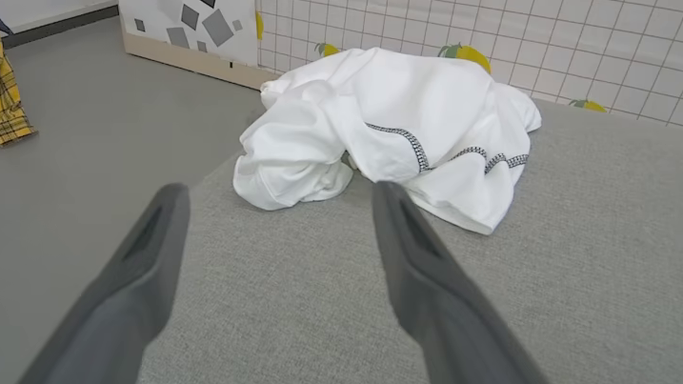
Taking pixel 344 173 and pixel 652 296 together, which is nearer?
pixel 652 296

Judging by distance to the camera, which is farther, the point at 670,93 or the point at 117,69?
the point at 117,69

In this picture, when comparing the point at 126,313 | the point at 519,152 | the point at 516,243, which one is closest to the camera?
the point at 126,313

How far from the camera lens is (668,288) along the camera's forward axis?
32.6cm

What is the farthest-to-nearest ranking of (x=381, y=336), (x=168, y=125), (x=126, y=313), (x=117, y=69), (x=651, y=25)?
(x=117, y=69) > (x=168, y=125) > (x=651, y=25) > (x=381, y=336) > (x=126, y=313)

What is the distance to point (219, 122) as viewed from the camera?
120.6 cm

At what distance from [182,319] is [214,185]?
14.2cm

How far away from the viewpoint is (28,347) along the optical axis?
63.5 cm

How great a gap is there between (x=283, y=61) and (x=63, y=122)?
2.037 ft

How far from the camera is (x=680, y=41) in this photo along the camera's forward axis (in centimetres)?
91.0

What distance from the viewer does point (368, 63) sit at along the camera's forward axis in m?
0.444

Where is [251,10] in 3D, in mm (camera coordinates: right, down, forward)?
(-242, -496, 1212)

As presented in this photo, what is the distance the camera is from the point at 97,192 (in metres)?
0.928

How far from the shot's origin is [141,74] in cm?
140.3

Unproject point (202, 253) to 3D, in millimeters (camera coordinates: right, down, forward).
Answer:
(-101, 45, 331)

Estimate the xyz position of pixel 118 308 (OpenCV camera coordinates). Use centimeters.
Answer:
(-3.6, 1.9, 7.2)

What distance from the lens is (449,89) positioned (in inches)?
15.86

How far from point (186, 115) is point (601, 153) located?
101.7 centimetres

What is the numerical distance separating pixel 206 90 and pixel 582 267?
3.972 ft

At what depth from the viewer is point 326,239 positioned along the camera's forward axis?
1.119 feet

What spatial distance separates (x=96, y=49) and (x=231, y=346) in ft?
5.380

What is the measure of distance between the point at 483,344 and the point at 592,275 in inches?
11.58

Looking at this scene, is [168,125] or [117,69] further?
[117,69]
